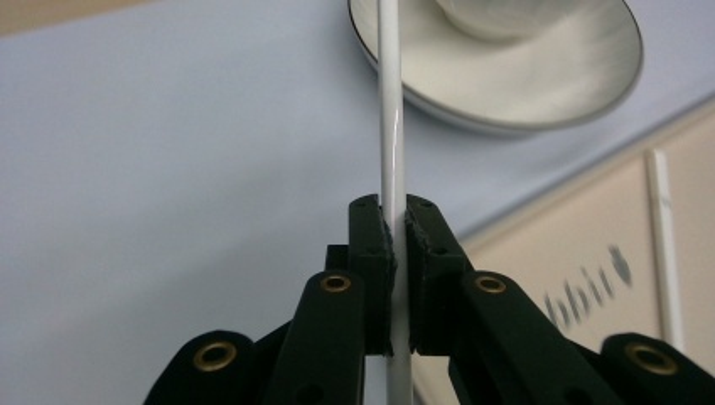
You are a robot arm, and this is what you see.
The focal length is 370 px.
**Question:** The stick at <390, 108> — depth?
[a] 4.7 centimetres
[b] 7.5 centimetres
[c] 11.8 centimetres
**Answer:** c

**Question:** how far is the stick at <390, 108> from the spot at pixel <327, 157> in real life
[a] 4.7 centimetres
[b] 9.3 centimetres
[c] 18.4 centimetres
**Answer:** b

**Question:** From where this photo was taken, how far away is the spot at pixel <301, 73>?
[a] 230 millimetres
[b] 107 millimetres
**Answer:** a

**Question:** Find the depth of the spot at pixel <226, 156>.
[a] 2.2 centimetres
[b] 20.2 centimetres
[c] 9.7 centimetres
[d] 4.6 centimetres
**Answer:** b

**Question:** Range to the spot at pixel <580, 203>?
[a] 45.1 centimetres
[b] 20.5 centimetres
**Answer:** b

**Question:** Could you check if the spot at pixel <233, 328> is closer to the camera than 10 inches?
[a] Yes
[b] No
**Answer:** a

